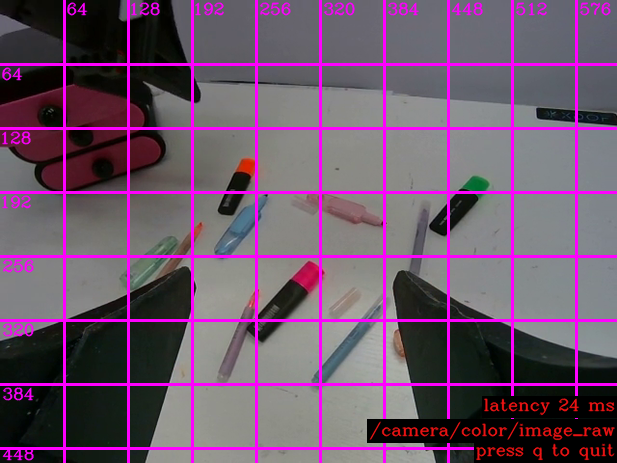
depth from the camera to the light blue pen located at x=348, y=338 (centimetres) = 38
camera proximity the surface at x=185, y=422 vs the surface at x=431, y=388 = surface at x=431, y=388
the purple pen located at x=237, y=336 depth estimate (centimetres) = 40
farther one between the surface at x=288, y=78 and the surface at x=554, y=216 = surface at x=288, y=78
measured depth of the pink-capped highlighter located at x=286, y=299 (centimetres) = 41
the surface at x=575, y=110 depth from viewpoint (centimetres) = 59
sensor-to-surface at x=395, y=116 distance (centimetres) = 63
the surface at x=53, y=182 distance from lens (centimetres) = 57
